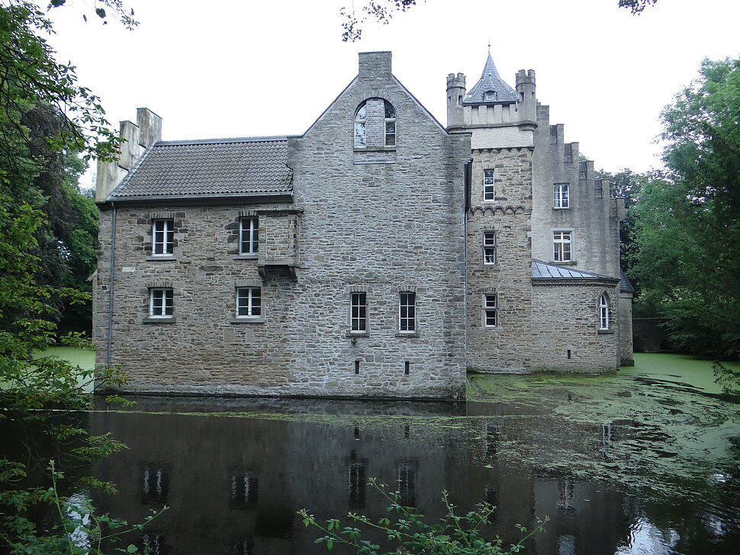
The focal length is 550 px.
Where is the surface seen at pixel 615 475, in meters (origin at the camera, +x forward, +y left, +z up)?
(9.16, -4.10, -3.31)

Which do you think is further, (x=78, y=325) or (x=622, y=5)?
(x=78, y=325)

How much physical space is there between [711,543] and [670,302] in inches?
1106

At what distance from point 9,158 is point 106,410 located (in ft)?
37.2

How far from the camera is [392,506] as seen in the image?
4445 mm

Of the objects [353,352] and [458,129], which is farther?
[458,129]

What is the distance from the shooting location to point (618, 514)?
7352 mm

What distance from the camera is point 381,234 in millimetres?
17516

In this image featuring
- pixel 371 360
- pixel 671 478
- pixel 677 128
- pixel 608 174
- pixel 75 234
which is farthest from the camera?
pixel 608 174

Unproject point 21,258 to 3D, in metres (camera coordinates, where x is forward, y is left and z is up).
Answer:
(5.14, 3.26, 0.18)

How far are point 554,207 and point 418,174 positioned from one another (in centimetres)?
1249

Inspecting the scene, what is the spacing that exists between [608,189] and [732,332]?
18687 mm

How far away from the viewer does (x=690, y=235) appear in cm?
1055

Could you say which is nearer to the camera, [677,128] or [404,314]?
[404,314]

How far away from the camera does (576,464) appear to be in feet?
32.1

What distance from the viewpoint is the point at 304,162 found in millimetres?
18000

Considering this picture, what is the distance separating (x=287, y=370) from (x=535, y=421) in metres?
7.77

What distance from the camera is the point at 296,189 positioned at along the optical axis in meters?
18.0

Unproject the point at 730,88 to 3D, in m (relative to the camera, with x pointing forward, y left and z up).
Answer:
(25.02, -16.44, 8.61)

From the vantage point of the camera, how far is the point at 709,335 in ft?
102

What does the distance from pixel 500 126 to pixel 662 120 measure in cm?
1271

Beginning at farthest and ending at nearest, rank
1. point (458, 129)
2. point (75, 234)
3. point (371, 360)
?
point (75, 234)
point (458, 129)
point (371, 360)

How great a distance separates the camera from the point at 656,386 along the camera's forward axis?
67.2 ft
